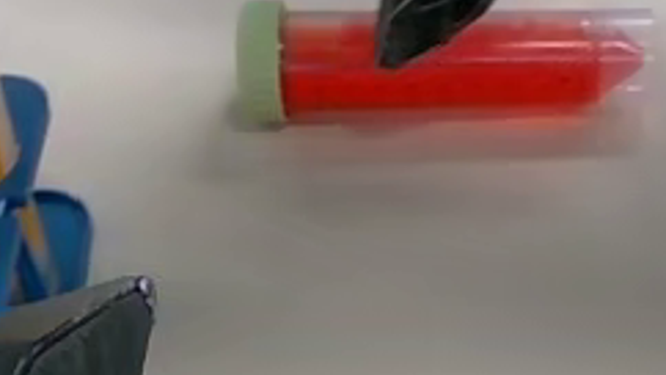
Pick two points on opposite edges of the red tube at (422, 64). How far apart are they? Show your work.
True size ≈ 11.2 cm
Edges: (238, 64), (639, 64)
Size in pixels = 639 − 238 = 401 px
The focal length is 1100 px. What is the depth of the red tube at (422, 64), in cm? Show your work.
Distance = focal length × true size ÷ size in pixels = 1100 × 11.2 ÷ 401 = 30.7 cm
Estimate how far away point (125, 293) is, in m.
0.094
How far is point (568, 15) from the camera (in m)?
0.312
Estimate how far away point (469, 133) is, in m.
0.312
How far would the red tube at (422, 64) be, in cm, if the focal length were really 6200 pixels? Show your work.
Distance = focal length × true size ÷ size in pixels = 6200 × 11.2 ÷ 401 = 173.2 cm
